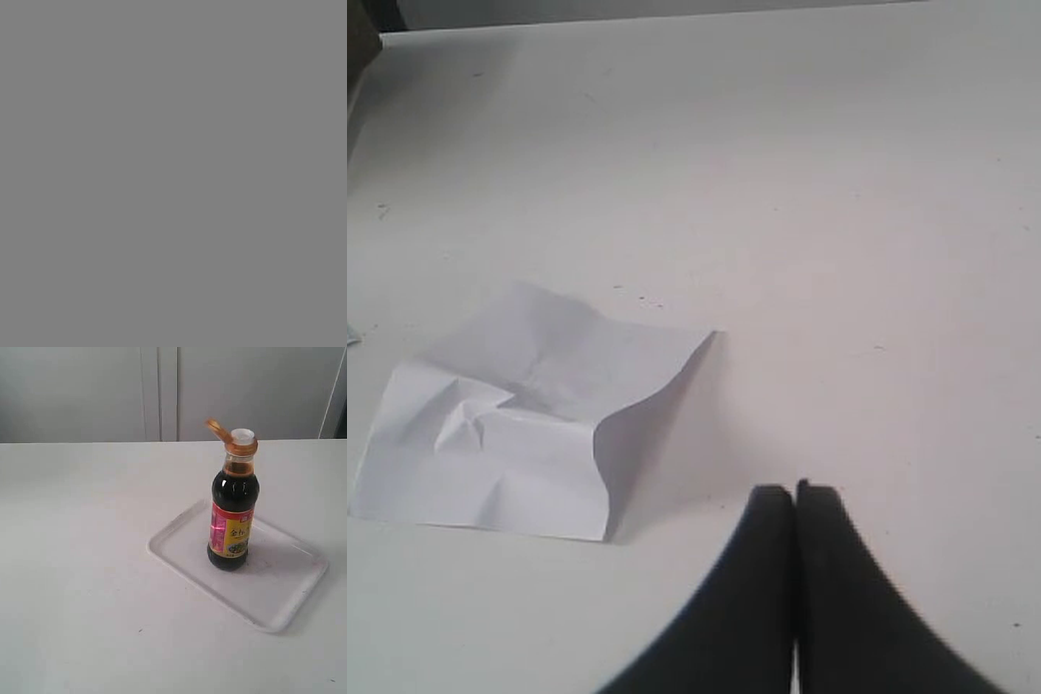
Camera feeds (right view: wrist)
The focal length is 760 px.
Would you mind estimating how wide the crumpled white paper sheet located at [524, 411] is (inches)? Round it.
4
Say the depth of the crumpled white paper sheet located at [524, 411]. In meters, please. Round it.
0.29
